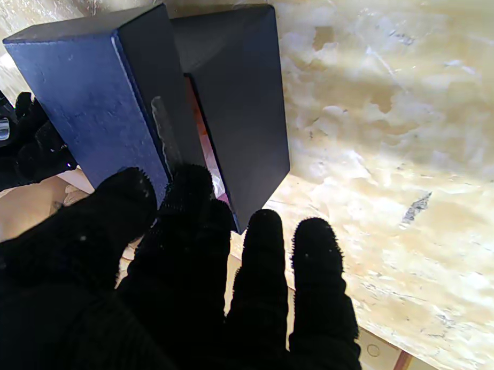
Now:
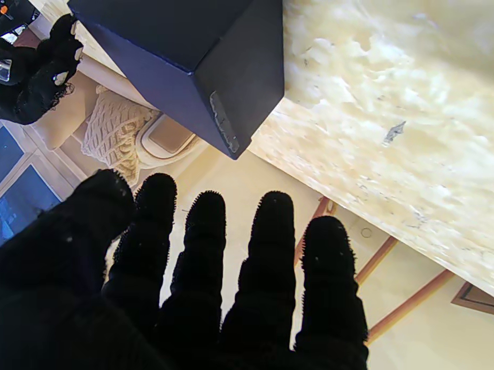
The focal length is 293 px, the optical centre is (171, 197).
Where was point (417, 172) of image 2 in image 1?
[444, 258]
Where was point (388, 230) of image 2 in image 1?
[401, 344]
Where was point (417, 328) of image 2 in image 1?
out of view
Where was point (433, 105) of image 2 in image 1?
[468, 167]
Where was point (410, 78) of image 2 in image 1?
[439, 137]
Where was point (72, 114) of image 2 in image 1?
[34, 211]
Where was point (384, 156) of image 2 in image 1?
[401, 241]
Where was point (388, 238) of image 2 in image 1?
[400, 355]
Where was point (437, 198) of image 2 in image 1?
[469, 292]
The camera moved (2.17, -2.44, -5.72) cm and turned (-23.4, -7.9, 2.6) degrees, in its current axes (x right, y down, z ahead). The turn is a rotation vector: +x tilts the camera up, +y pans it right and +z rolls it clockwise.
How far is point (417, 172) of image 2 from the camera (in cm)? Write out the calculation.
In image 1: (444, 258)
Lens distortion: small
With the camera's turn undone = (444, 258) rotated by (23.4, 7.9, -2.6) degrees = (534, 121)
Shift in x = 534 - 417 = 117 px
Pixels from centre = 534 - 171 = 363 px
Depth = (focal length · move right - pixels from centre · move ahead) / shift = (293 · 2.17 - 363 · (-5.72)) / 117 = (635.81 - (-2076.36)) / 117 = 2712.17 / 117 = 23.2 cm
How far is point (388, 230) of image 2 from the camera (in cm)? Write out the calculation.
In image 1: (401, 344)
Lens distortion: small
With the camera's turn undone = (401, 344) rotated by (23.4, 7.9, -2.6) degrees = (447, 211)
Shift in x = 447 - 388 = 59 px
Pixels from centre = 447 - 171 = 276 px
Depth = (focal length · move right - pixels from centre · move ahead) / shift = (293 · 2.17 - 276 · (-5.72)) / 59 = (635.81 - (-1578.72)) / 59 = 2214.53 / 59 = 37.5 cm
